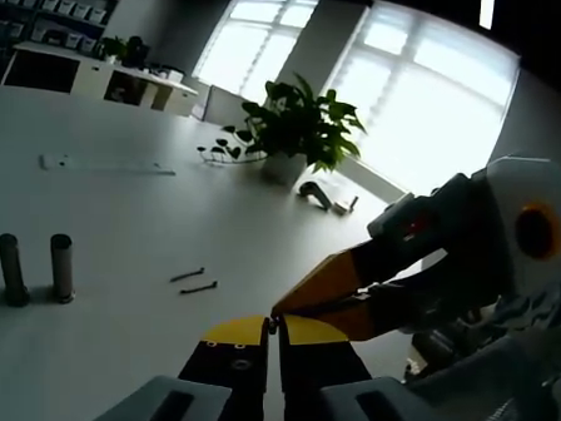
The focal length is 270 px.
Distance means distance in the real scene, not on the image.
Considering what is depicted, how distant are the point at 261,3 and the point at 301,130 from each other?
3.634 metres

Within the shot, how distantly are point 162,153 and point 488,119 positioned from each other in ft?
8.489

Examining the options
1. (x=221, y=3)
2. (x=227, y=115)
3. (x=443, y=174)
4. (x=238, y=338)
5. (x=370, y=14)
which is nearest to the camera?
(x=238, y=338)

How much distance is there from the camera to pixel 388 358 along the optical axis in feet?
1.066

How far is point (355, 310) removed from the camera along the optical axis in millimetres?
120

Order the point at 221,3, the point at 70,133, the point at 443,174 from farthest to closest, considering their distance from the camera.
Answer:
1. the point at 221,3
2. the point at 443,174
3. the point at 70,133

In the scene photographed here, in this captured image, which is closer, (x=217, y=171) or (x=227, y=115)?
(x=217, y=171)

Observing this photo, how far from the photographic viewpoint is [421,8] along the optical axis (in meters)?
1.884

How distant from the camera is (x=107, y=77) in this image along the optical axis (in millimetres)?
2023

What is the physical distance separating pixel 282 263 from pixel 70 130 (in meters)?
0.551

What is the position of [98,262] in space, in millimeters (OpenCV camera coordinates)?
(-198, 59, 236)

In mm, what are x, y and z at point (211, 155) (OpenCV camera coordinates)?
(-211, -166, 778)

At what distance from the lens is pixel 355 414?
47 mm

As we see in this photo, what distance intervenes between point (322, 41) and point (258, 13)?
140.7 cm

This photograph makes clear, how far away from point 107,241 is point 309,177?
3.123 feet

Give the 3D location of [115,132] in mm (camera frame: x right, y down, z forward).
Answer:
(-427, -201, 571)

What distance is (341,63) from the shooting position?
2450mm

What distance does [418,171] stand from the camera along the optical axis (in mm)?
2163

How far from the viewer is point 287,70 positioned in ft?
8.958

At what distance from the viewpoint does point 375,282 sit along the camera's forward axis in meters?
0.127

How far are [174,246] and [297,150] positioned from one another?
0.522m

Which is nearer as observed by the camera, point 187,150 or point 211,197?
point 211,197

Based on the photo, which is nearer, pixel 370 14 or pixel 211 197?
pixel 211 197
